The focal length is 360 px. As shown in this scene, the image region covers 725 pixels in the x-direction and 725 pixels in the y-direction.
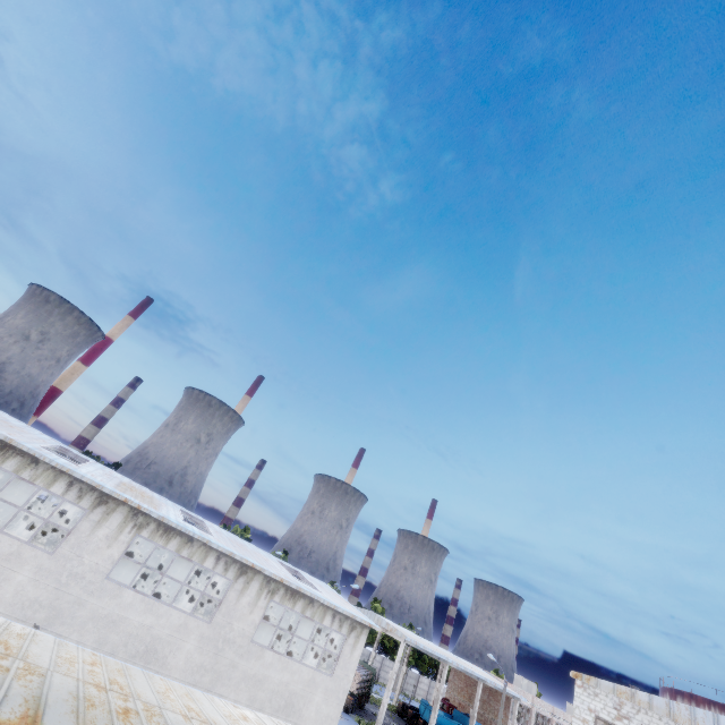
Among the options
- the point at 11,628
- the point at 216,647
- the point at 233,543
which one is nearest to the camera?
the point at 11,628

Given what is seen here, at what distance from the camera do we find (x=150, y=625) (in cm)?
1716

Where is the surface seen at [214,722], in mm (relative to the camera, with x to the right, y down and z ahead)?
(-3282, 7984, 8047)

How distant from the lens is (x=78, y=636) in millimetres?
15812

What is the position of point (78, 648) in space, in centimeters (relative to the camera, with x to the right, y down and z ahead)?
(-695, 700, 888)

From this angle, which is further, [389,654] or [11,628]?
[389,654]

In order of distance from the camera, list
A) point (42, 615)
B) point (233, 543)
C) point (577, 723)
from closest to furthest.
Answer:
point (42, 615) < point (233, 543) < point (577, 723)

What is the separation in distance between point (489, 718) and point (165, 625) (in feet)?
171

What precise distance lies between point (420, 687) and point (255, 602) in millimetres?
68388

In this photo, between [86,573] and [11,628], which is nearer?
[11,628]

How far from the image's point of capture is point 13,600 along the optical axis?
15.1 m

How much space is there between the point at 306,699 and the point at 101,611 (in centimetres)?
1180

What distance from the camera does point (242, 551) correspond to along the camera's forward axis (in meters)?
22.0

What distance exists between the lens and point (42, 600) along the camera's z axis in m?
15.5

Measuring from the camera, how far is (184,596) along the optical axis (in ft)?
102

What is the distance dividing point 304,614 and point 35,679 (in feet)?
57.7

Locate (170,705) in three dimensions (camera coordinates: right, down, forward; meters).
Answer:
(-4.15, 7.41, 7.84)

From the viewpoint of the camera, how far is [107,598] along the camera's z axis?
16.6m

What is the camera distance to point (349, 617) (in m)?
22.2

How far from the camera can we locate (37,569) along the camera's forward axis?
15.7m

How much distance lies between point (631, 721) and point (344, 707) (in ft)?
84.5

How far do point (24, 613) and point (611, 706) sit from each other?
1392 inches

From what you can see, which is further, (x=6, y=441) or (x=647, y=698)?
(x=647, y=698)
